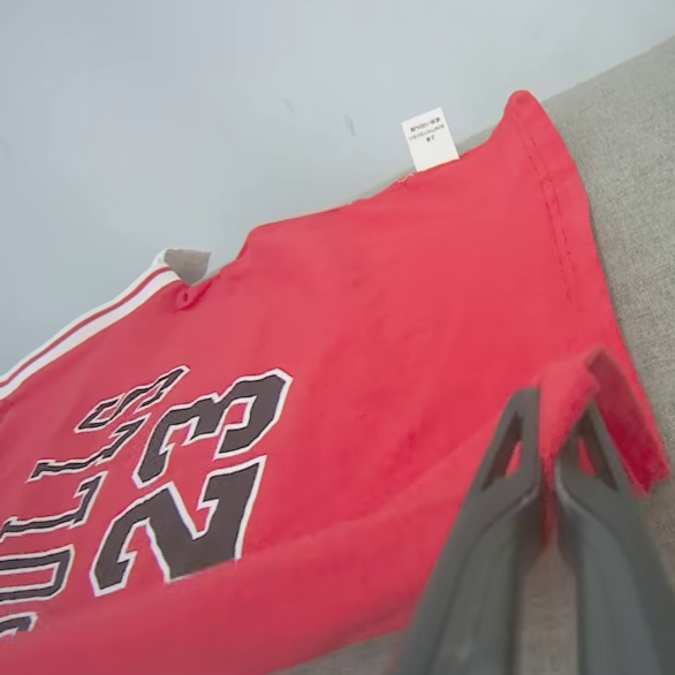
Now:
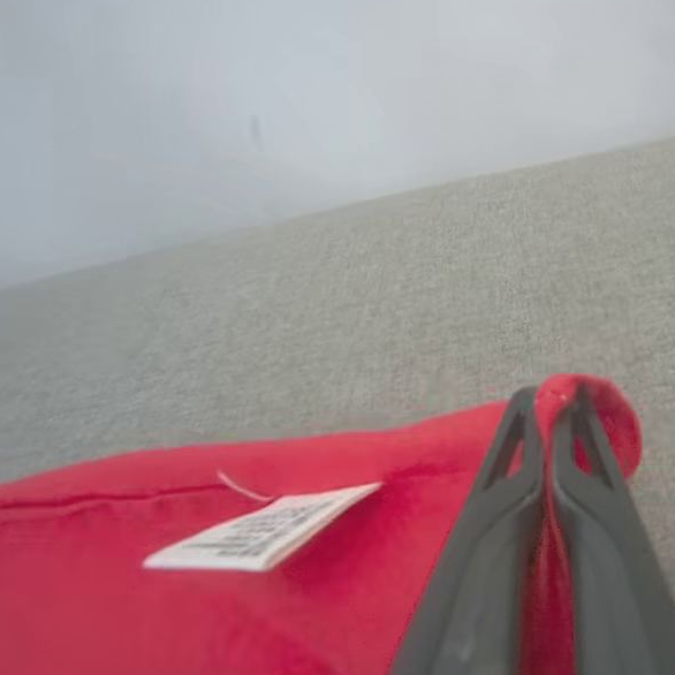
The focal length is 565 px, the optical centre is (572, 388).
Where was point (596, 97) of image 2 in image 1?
[612, 28]
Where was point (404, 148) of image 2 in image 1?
[464, 111]
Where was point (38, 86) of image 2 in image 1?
[190, 123]
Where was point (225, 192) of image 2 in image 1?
[334, 180]
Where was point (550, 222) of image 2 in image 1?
[578, 116]
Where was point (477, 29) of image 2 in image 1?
out of view
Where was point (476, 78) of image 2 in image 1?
[510, 38]
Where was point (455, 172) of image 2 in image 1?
hidden
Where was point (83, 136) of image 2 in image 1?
[227, 155]
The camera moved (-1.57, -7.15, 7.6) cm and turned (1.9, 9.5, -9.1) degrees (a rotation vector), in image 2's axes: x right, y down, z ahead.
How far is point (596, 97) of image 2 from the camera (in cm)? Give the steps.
Match in image 1: (612, 28)
Lens distortion: small
Corrected for the turn = (612, 28) rotated by (-1.9, -9.5, 9.1) degrees = (572, 59)
Disparity in y = 59 − 97 = -38 px
Pixels from centre = 59 − 388 = -329 px
Depth = (focal length × move down − pixels from centre × move ahead) / disparity = (565 × (-7.15) − (-329) × 7.6) / (-38) = (-4039.75 − (-2500.4)) / (-38) = -1539.35 / (-38) = 40.5 cm
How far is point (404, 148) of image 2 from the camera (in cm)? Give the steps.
Match in image 1: (464, 111)
Lens distortion: small
Corrected for the turn = (464, 111) rotated by (-1.9, -9.5, 9.1) degrees = (412, 102)
Disparity in y = 102 − 148 = -46 px
Pixels from centre = 102 − 388 = -286 px
Depth = (focal length × move down − pixels from centre × move ahead) / disparity = (565 × (-7.15) − (-286) × 7.6) / (-46) = (-4039.75 − (-2173.6)) / (-46) = -1866.15 / (-46) = 40.6 cm
